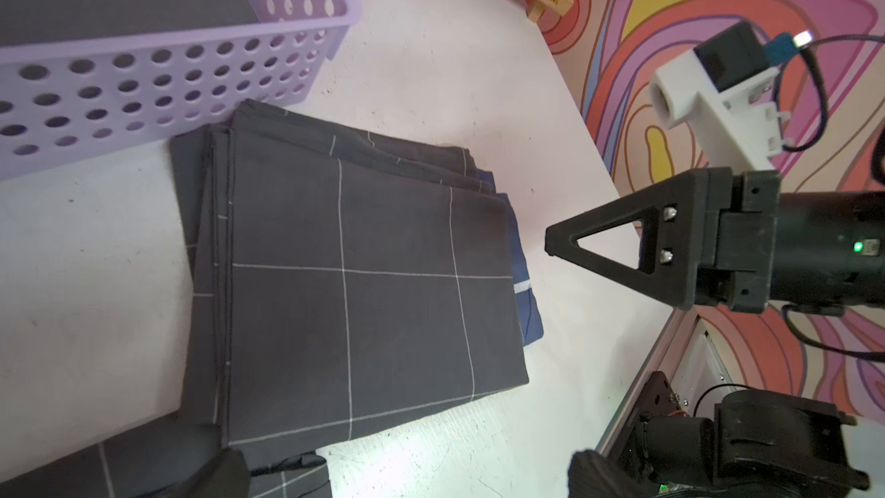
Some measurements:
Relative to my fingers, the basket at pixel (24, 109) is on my left.
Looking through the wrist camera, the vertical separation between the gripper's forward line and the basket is 3 inches up.
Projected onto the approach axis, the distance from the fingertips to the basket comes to 3 inches.
